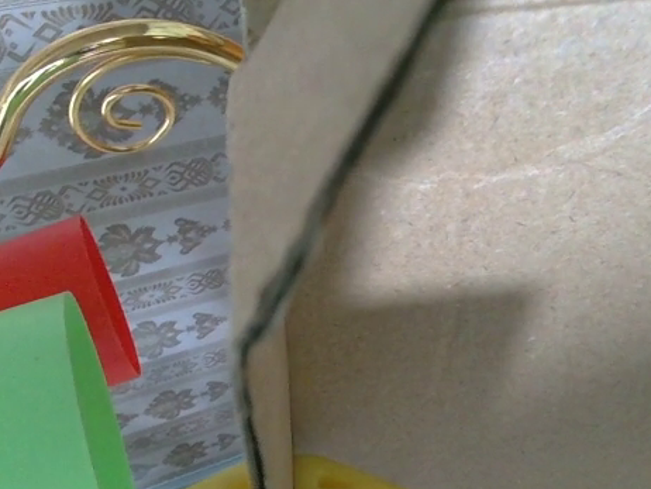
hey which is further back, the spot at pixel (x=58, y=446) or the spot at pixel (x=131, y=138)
spot at pixel (x=131, y=138)
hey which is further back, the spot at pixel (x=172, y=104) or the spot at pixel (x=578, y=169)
spot at pixel (x=172, y=104)
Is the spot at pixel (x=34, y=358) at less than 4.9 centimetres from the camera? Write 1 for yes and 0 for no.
0
